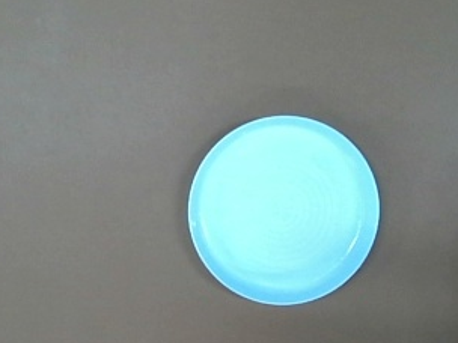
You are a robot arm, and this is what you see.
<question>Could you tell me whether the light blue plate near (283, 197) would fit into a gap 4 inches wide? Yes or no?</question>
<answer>no</answer>
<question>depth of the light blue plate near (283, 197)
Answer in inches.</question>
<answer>23</answer>
